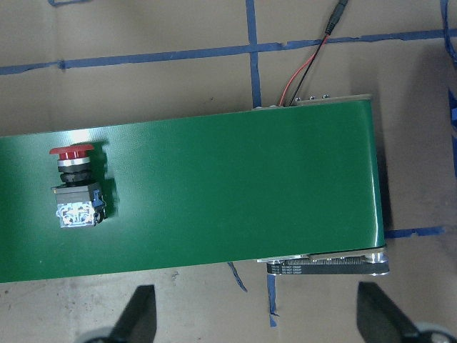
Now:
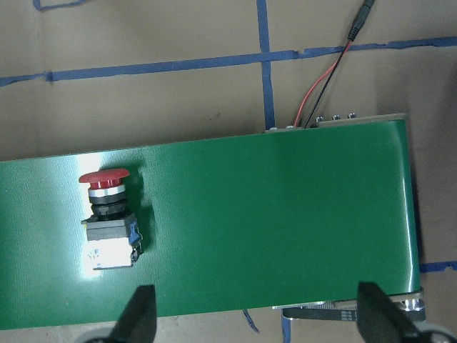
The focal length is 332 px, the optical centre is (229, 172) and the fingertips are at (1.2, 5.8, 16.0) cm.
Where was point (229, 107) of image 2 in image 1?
[221, 92]
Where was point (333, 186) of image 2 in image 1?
[307, 156]
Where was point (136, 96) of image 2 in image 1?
[139, 82]
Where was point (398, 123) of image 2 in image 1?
[365, 103]
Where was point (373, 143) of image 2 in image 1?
[343, 119]
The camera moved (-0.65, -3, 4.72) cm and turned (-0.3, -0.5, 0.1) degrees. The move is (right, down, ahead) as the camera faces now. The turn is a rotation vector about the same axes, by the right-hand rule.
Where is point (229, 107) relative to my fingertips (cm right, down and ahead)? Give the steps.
Match in image 1: (221, 92)
Lens distortion: small
Without the rotation = (221, 92) rotated by (0.3, 0.5, -0.1) degrees = (224, 90)
Shift in y = 90 − 107 = -17 px
Pixels from centre = 90 − 172 = -82 px
Depth = (focal length × move down − pixels from centre × move ahead) / shift = (332 × (-3) − (-82) × 4.72) / (-17) = (-996 − (-387.04)) / (-17) = -608.96 / (-17) = 35.8 cm
Right of the camera = (x − centre x) × depth / focal length = (229 − 229) × 35.8 / 332 = 0.0 cm
Down from the camera = (y − centre y) × depth / focal length = (107 − 172) × 35.8 / 332 = -7.0 cm
Offset = (right, down, depth) − fingertips = (0.0, -7.0, 35.8) − (1.2, 5.8, 16.0) = (-1.2, -12.8, 19.8) cm
Between the fingers? no
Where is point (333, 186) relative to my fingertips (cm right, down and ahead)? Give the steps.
Match in image 1: (307, 156)
Lens distortion: small
Without the rotation = (307, 156) rotated by (0.3, 0.5, -0.1) degrees = (310, 154)
Shift in y = 154 − 186 = -32 px
Pixels from centre = 154 − 172 = -18 px
Depth = (focal length × move down − pixels from centre × move ahead) / shift = (332 × (-3) − (-18) × 4.72) / (-32) = (-996 − (-84.96)) / (-32) = -911.04 / (-32) = 28.5 cm
Right of the camera = (x − centre x) × depth / focal length = (333 − 229) × 28.5 / 332 = 8.9 cm
Down from the camera = (y − centre y) × depth / focal length = (186 − 172) × 28.5 / 332 = 1.2 cm
Offset = (right, down, depth) − fingertips = (8.9, 1.2, 28.5) − (1.2, 5.8, 16.0) = (7.7, -4.6, 12.5) cm
Between the fingers? no
